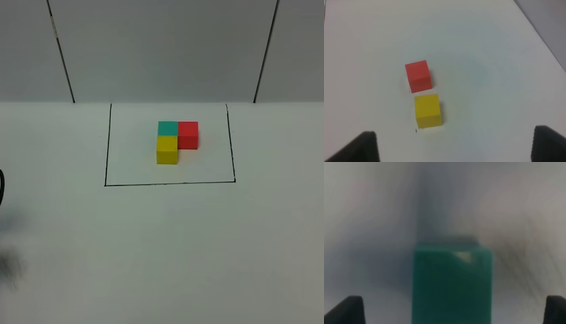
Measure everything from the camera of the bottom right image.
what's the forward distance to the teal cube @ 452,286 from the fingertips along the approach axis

0.020 metres.

